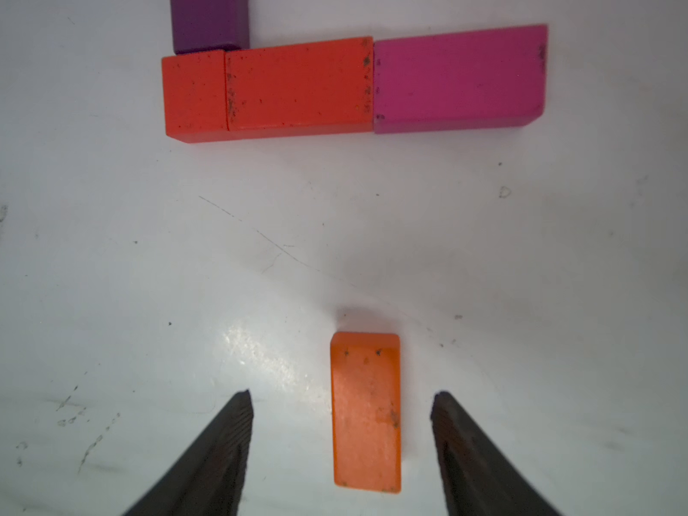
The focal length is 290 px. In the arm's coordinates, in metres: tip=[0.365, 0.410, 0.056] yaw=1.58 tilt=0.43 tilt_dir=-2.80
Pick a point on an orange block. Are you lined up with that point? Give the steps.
Orange block: pixel (365, 411)
Spot straight below the gripper: (350, 377)
Offset right in the image ≈ 0.007 m
Offset up in the image ≈ -0.013 m
Image right, in the arm's axes = (cos(yaw), sin(yaw)) = (cos(1.58), sin(1.58)) = (-0.009, 1.000)
Image up, in the arm's axes = (-sin(yaw), cos(yaw)) = (-1.000, -0.009)
Move = offset right × image right + offset up × image up = 0.007 × (-0.009, 1.000) + (-0.013) × (-1.000, -0.009) = (0.013, 0.007) m
Goal = tip + move = (0.365, 0.410) + (0.013, 0.007) = (0.378, 0.417) m
Distance to move = √(0.013² + 0.007²) = 0.015 m
Lined up (within 0.02 m)? 0.015 < 0.02, so yes
